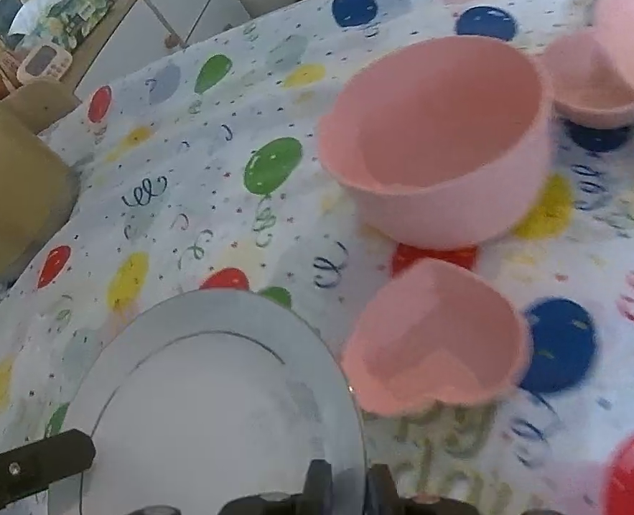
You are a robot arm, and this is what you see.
Q1. Estimate the distance from the camera to the point at (x=366, y=330). Report lengths in meters. Leave out the unit.
A1. 0.235

Q2. Measure how far the point at (x=166, y=268) and the point at (x=449, y=381) are from each other. Report lengths in meters. Leave out the unit.
A2. 0.220

Q3. How much depth separates the point at (x=317, y=234) from the point at (x=169, y=76)? Report lengths in meters. Leave out the unit.
A3. 0.210

Q4. Tell me the distance from the camera to the point at (x=441, y=358). Report lengths in meters. Leave out the unit.
A4. 0.214

Q5. What is the Euclidean distance between the point at (x=115, y=6) and the point at (x=169, y=76)? Report lengths in meters. Leave out the unit.
A5. 0.439

